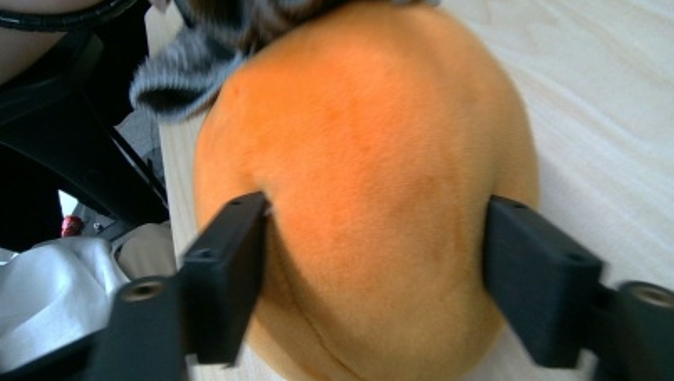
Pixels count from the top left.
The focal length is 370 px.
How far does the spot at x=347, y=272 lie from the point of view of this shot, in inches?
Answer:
3.4 in
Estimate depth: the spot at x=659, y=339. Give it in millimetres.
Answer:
50 mm
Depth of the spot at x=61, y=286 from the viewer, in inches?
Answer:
11.0 in
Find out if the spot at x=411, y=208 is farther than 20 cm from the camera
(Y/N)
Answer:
N
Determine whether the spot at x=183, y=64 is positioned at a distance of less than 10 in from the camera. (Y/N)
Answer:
Y
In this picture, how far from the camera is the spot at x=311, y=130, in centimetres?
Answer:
10.2 cm
